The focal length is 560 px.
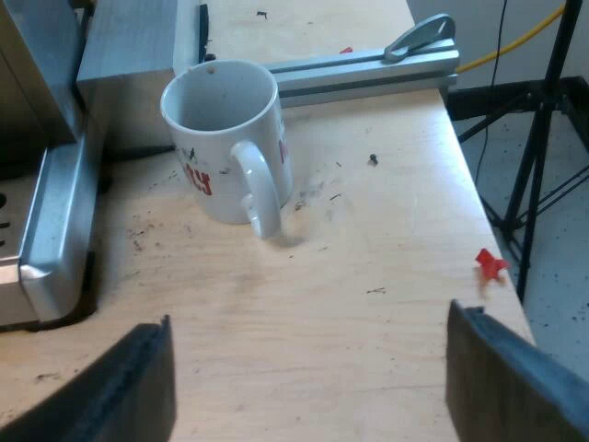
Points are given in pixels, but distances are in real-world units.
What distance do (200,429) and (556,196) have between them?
1348 millimetres

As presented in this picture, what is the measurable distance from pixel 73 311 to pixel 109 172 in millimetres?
142

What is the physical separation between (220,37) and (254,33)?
0.124 feet

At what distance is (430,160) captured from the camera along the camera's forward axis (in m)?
0.47

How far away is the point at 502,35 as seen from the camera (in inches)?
54.88

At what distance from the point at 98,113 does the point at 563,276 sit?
116.1cm

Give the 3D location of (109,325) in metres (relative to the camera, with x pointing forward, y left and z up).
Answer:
(0.395, 0.135, -0.066)

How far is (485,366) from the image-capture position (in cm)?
10.0

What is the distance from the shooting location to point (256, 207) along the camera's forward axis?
0.38m

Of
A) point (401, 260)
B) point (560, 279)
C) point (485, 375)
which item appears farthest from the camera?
point (560, 279)

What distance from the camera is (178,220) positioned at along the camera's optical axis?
45.1 cm

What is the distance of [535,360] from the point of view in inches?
3.61

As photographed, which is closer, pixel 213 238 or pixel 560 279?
pixel 213 238

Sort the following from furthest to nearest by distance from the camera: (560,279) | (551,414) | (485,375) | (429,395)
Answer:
1. (560,279)
2. (429,395)
3. (485,375)
4. (551,414)

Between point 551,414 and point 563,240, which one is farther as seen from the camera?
point 563,240

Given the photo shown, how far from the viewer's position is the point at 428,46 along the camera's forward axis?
521 millimetres

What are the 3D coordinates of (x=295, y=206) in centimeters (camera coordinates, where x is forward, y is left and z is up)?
(44.8, 0.5, 1.9)

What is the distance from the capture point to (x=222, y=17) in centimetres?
64.6

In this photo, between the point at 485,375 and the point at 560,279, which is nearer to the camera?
the point at 485,375

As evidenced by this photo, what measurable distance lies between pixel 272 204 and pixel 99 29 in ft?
0.83

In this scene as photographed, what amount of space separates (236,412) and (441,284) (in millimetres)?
160

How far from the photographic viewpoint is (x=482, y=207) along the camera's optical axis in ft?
1.40

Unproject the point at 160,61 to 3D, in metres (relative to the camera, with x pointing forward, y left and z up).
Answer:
(0.453, 0.114, 0.136)
